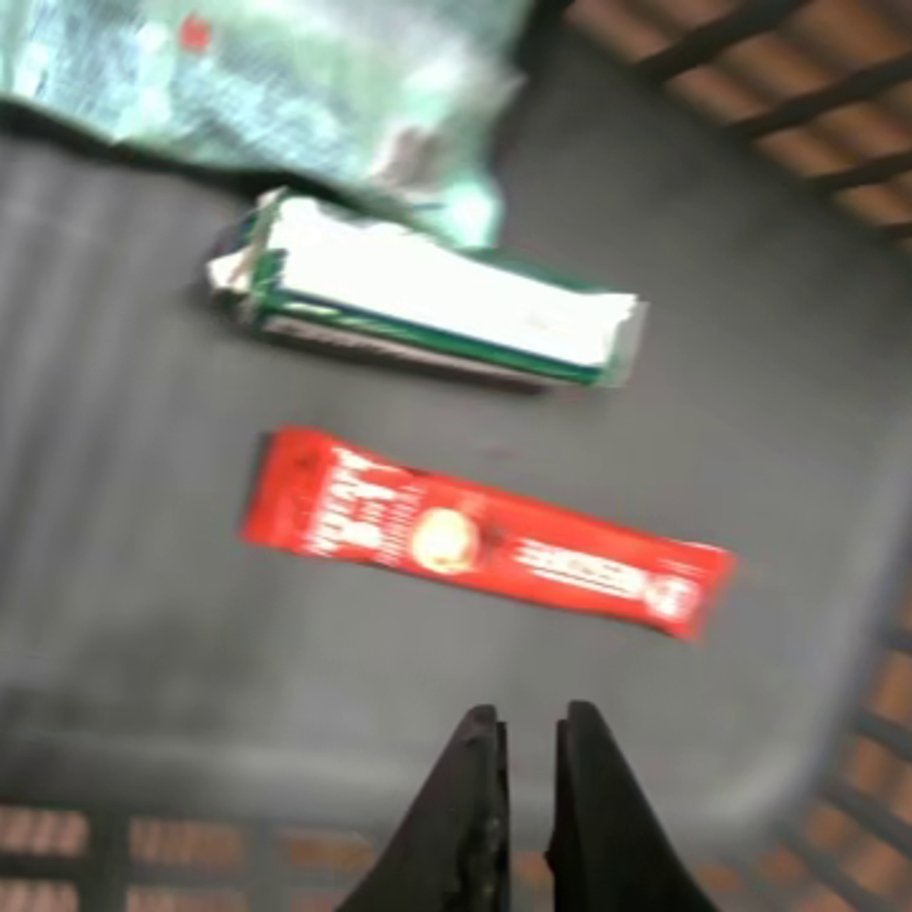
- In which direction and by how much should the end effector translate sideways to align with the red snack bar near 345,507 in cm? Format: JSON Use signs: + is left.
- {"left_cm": 5.0}
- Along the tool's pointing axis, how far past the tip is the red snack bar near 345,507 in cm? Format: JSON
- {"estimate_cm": 11.9}
